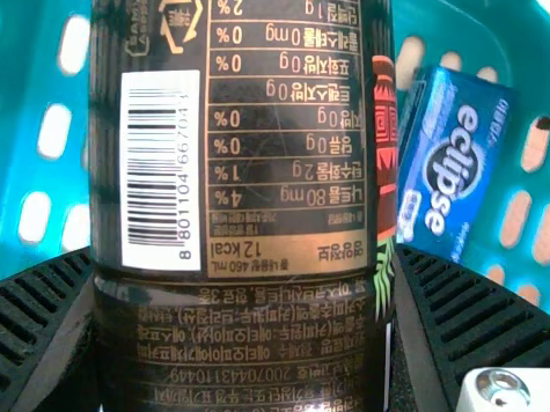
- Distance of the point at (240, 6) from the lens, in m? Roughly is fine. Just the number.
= 0.08
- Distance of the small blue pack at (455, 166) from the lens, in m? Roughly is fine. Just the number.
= 0.17
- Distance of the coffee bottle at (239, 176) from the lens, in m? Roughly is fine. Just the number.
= 0.08
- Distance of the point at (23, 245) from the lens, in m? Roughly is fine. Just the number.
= 0.19
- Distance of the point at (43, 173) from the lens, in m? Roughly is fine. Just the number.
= 0.18
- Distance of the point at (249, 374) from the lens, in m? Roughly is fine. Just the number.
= 0.08
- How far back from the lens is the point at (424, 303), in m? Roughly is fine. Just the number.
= 0.09
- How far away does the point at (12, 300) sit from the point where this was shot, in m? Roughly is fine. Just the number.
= 0.09
